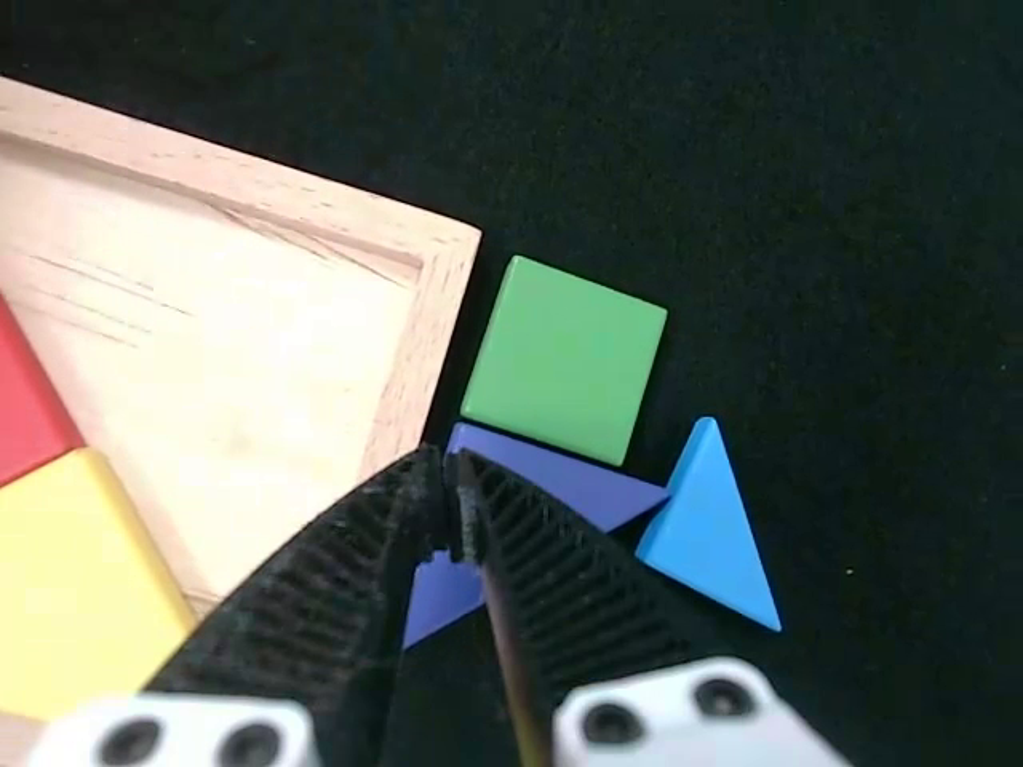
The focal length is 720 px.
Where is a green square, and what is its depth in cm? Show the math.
Pixel: (569, 344)
Edges: (486, 334), (644, 386)
Size in the image = sqrt((644 - 486)**2 + (386 - 334)**2) = 166 px
Physical size ~ 3.5 cm
Depth = focal length * physical size / size in the image = 720 * 3.5 / 166 = 15.2 cm
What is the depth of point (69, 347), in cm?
14.2
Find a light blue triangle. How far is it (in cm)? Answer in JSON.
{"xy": [697, 542], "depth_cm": 15.3}
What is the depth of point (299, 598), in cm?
9.2
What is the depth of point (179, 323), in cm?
14.6
